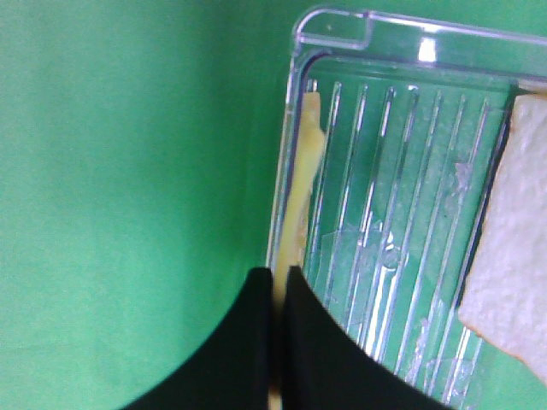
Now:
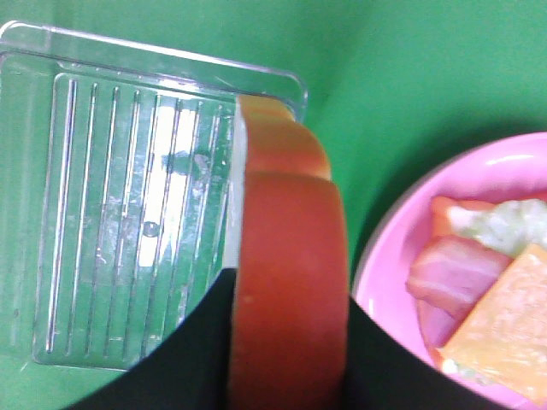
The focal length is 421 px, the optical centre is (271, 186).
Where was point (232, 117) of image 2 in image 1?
[501, 110]
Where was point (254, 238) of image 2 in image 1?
moved
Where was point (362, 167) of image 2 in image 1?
out of view
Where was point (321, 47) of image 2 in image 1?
out of view
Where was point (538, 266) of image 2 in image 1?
out of view
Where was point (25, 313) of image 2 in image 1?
hidden
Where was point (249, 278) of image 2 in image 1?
moved
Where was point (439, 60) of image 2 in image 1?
out of view
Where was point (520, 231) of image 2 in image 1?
out of view
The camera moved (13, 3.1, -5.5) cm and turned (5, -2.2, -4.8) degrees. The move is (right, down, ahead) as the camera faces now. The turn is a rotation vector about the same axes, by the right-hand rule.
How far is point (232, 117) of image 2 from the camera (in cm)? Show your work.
Same point in image 1: (501, 110)
Lens distortion: small
Corrected for the turn = (501, 110) rotated by (-5, 2.2, 4.8) degrees = (524, 166)
Disparity in x = 524 - 232 = 292 px
Pixels from centre = 524 - 271 = 253 px
Depth = (focal length × move right - pixels from centre × move ahead) / disparity = (421 × 13 - 253 × (-5.5)) / 292 = (5473 - (-1391.5)) / 292 = 6864.5 / 292 = 23.5 cm
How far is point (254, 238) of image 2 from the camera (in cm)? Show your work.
Same point in image 1: it moved, so can't triangulate
Estimated depth ≈ 7.2 cm
